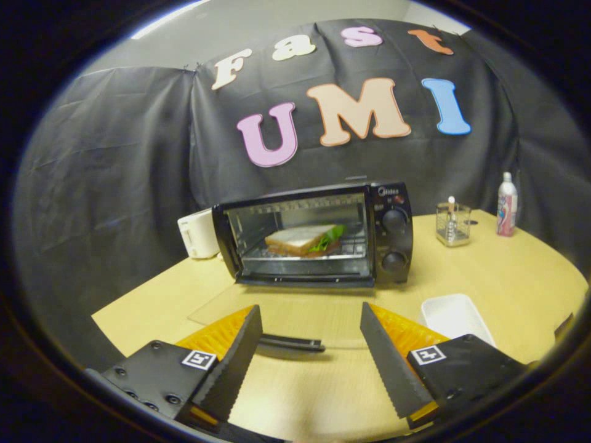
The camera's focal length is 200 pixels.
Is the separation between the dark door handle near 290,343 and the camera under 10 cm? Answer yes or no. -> No.
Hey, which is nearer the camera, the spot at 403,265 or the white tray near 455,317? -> The white tray near 455,317.
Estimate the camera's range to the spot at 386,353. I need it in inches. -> Around 2.9 in.
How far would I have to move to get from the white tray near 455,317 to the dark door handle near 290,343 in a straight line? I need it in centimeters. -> Around 21.5 cm.
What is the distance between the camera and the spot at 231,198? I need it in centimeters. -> Around 97.6 cm.
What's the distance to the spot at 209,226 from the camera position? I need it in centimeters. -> Around 64.2 cm.
